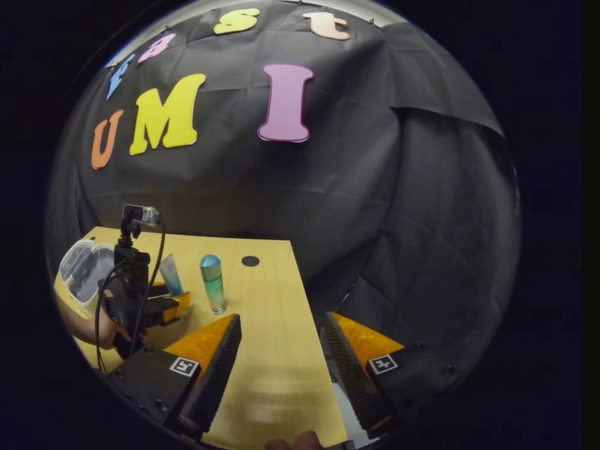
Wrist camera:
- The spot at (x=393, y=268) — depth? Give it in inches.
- around 31.7 inches
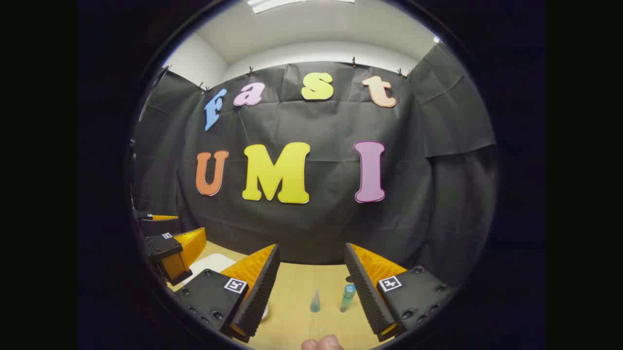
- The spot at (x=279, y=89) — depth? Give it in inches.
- around 34.2 inches
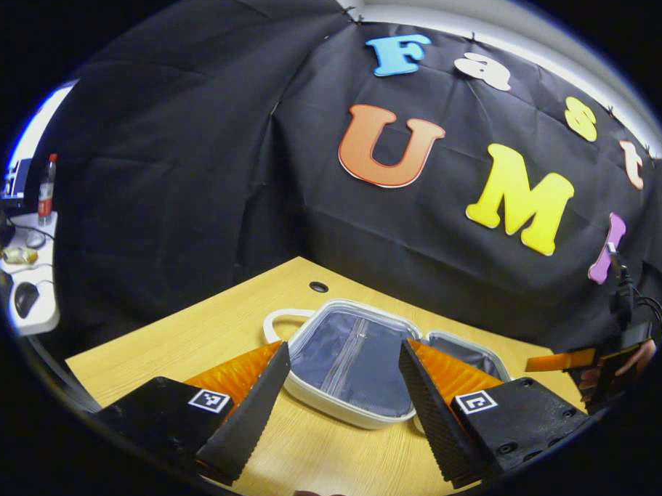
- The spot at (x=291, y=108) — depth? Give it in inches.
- around 24.8 inches
